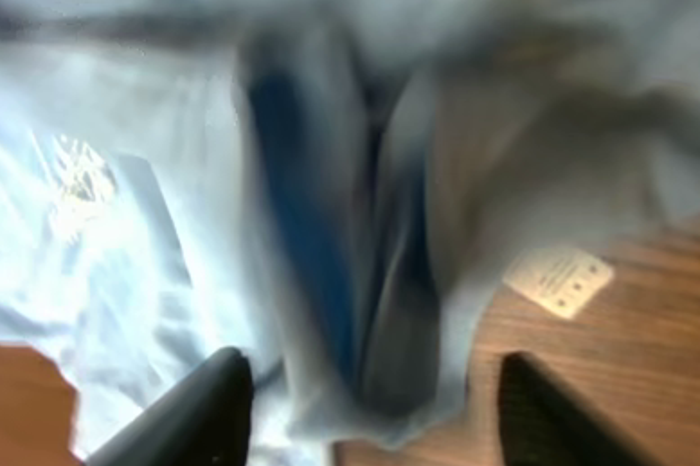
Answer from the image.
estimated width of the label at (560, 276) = 1 inch
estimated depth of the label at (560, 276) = 7 inches
